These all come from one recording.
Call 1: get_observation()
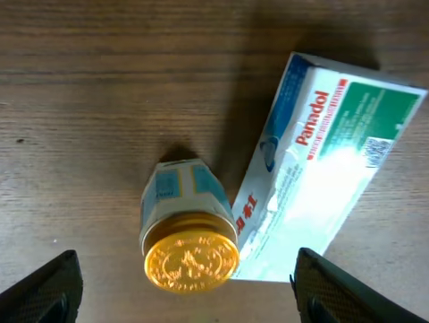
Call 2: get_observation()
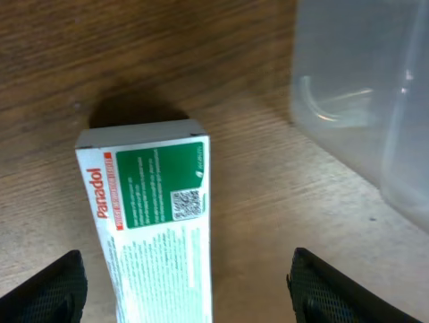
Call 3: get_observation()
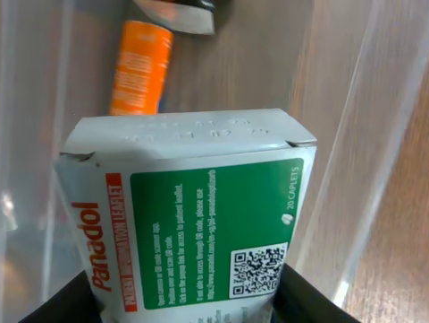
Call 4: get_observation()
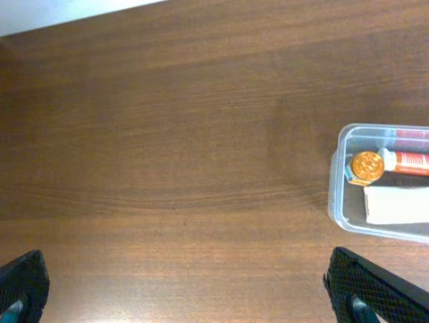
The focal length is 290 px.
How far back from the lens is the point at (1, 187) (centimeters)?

56.3 cm

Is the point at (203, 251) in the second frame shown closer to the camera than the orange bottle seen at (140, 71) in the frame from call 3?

yes

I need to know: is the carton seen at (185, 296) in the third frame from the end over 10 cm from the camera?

yes

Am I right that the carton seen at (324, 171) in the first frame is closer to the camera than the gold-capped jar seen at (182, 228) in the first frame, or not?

no

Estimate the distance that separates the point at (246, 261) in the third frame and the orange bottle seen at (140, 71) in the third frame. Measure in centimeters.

12.6 cm

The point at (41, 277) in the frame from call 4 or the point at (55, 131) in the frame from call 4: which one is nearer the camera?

the point at (41, 277) in the frame from call 4

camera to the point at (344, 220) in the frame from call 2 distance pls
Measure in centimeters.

18.1 cm

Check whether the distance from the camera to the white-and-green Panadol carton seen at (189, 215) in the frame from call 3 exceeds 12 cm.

no

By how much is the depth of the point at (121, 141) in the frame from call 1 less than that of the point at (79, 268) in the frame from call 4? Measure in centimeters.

36.2 cm

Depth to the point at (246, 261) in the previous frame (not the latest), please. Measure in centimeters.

6.6 cm

